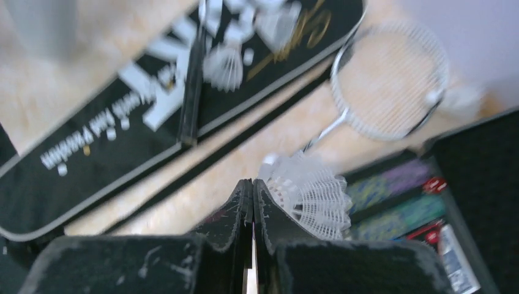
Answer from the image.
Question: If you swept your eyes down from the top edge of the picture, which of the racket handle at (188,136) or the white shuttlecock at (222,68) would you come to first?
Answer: The white shuttlecock.

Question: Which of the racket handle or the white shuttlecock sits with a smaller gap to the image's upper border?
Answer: The white shuttlecock.

